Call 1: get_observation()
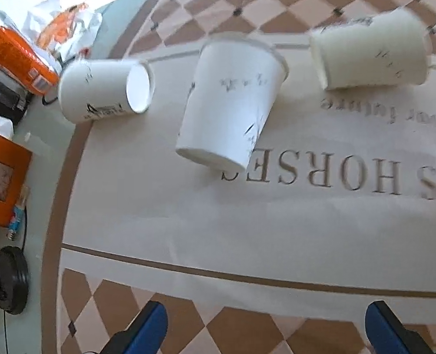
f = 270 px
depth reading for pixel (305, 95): 225 mm.
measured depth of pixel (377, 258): 159 mm.
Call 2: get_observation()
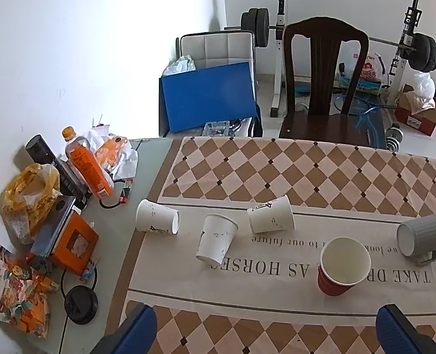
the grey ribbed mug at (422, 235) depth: 418 mm.
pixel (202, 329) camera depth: 451 mm.
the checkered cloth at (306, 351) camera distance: 387 mm.
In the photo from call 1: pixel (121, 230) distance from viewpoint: 235 mm.
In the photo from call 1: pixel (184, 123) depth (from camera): 188 mm.
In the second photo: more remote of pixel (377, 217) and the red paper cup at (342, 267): Pixel (377, 217).
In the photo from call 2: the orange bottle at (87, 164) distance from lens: 629 mm.
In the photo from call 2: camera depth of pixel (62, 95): 654 mm.
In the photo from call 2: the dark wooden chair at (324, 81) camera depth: 1264 mm.
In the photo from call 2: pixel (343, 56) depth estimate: 1926 mm.
